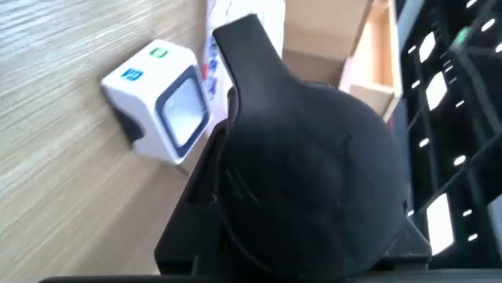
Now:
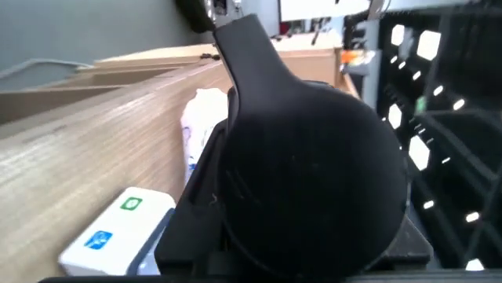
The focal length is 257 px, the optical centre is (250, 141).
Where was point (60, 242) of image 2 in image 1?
[100, 69]
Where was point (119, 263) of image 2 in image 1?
[150, 94]
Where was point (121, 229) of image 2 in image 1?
[150, 70]
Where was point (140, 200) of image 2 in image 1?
[167, 52]
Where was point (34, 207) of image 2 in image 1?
[80, 30]
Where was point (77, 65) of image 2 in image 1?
out of view
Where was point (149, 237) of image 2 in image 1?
[174, 81]
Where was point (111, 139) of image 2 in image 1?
out of view
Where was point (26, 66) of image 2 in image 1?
out of view
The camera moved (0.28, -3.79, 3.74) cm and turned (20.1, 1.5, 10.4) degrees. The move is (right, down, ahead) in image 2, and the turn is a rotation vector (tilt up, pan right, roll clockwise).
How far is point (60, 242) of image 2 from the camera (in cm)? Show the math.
In image 1: (100, 69)
Lens distortion: small
With the camera's turn undone = (100, 69) rotated by (-20.1, -1.5, -10.4) degrees = (91, 189)
Parallax in y = 189 - 242 = -53 px
Pixels from centre = 189 - 141 = 48 px
Depth = (focal length * move down - pixels from centre * move ahead) / parallax = (257 * (-3.79) - 48 * 3.74) / (-53) = (-974.03 - 179.52) / (-53) = -1153.55 / (-53) = 21.8 cm
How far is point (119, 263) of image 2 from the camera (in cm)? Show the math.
In image 1: (150, 94)
Lens distortion: small
With the camera's turn undone = (150, 94) rotated by (-20.1, -1.5, -10.4) degrees = (142, 205)
Parallax in y = 205 - 263 = -58 px
Pixels from centre = 205 - 141 = 64 px
Depth = (focal length * move down - pixels from centre * move ahead) / parallax = (257 * (-3.79) - 64 * 3.74) / (-58) = (-974.03 - 239.36) / (-58) = -1213.39 / (-58) = 20.9 cm
